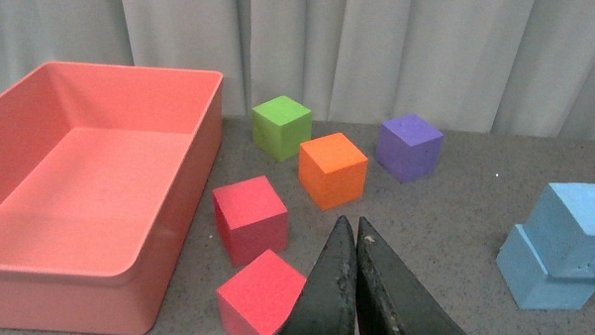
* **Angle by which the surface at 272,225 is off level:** 89°
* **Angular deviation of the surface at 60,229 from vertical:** 89°
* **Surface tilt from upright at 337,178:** 1°
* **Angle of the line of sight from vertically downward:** 52°
